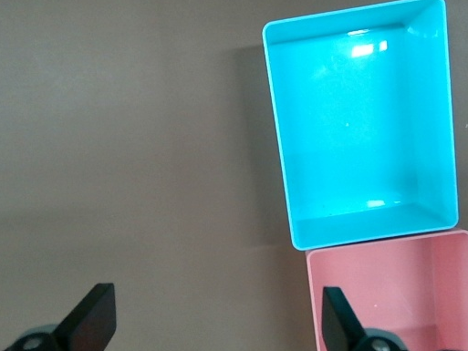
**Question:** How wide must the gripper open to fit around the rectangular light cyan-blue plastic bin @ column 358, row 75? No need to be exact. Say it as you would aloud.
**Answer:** Twenty-five centimetres

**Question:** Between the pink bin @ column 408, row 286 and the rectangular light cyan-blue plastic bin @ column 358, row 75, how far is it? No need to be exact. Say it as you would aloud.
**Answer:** Thirty-seven centimetres

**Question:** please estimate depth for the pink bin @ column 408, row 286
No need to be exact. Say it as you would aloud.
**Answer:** Sixty-one centimetres

